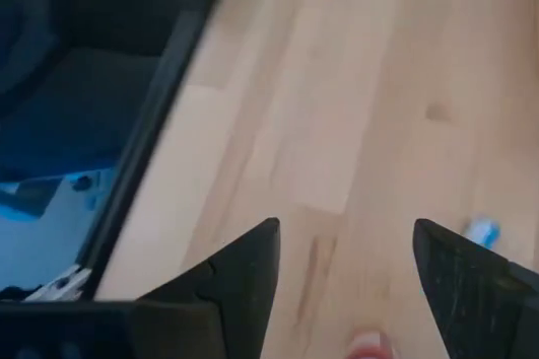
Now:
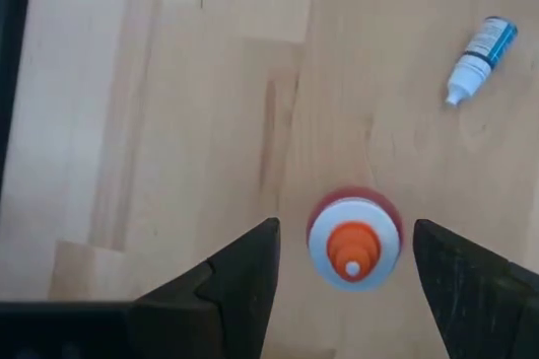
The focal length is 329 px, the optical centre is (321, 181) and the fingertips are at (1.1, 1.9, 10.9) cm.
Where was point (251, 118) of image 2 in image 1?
[297, 265]
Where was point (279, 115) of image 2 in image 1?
[319, 266]
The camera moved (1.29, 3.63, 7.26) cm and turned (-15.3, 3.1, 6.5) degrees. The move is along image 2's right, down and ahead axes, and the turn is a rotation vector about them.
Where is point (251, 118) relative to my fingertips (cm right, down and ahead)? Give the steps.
In image 1: (297, 265)
Lens distortion: small
Corrected for the turn = (297, 265) rotated by (15.3, -3.1, -6.5) degrees = (285, 179)
Shift in y = 179 - 118 = 61 px
Pixels from centre = 179 - 181 = -2 px
Depth = (focal length × move down - pixels from centre × move ahead) / shift = (329 × 3.63 - (-2) × 7.26) / 61 = (1194.27 - (-14.52)) / 61 = 1208.79 / 61 = 19.8 cm
Right of the camera = (x - centre x) × depth / focal length = (251 - 321) × 19.8 / 329 = -4.2 cm
Down from the camera = (y - centre y) × depth / focal length = (118 - 181) × 19.8 / 329 = -3.8 cm
From the fingertips = (right, down, depth) - fingertips = (-4.2, -3.8, 19.8) - (1.1, 1.9, 10.9) = (-5.3, -5.7, 8.9) cm
Between the fingers? no
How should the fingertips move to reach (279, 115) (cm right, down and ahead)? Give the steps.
In image 1: (319, 266)
Lens distortion: small
Corrected for the turn = (319, 266) rotated by (15.3, -3.1, -6.5) degrees = (306, 177)
Shift in y = 177 - 115 = 62 px
Pixels from centre = 177 - 181 = -4 px
Depth = (focal length × move down - pixels from centre × move ahead) / shift = (329 × 3.63 - (-4) × 7.26) / 62 = (1194.27 - (-29.04)) / 62 = 1223.31 / 62 = 19.7 cm
Right of the camera = (x - centre x) × depth / focal length = (279 - 321) × 19.7 / 329 = -2.5 cm
Down from the camera = (y - centre y) × depth / focal length = (115 - 181) × 19.7 / 329 = -4.0 cm
From the fingertips = (right, down, depth) - fingertips = (-2.5, -4.0, 19.7) - (1.1, 1.9, 10.9) = (-3.6, -5.9, 8.8) cm
Between the fingers? no
